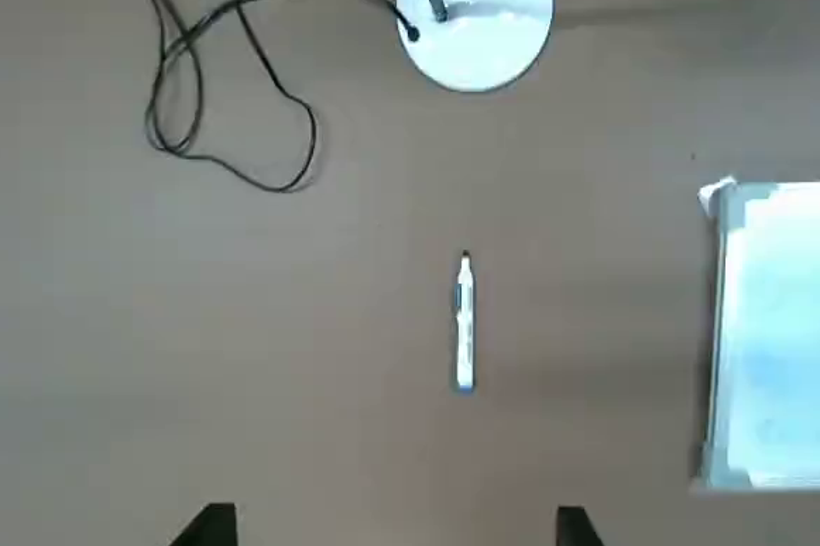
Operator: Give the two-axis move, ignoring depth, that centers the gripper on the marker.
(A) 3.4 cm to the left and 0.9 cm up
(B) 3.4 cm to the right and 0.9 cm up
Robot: (B) 3.4 cm to the right and 0.9 cm up
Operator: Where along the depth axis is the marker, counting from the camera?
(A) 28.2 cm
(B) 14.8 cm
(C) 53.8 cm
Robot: (C) 53.8 cm
